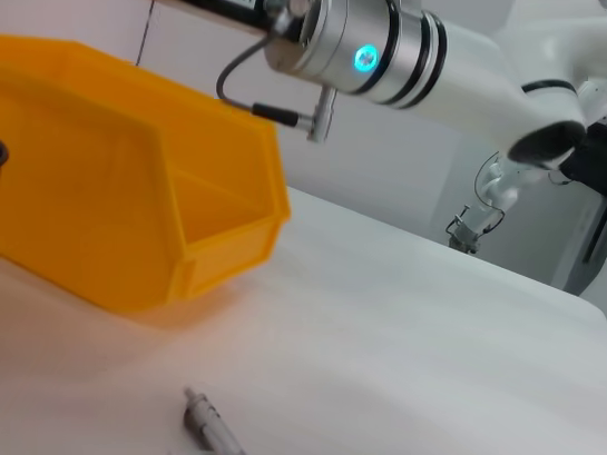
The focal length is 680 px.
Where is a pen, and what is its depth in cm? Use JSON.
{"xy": [213, 425], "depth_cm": 31.5}
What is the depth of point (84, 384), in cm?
33.2
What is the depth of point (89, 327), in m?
0.381
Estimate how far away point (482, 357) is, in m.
0.513
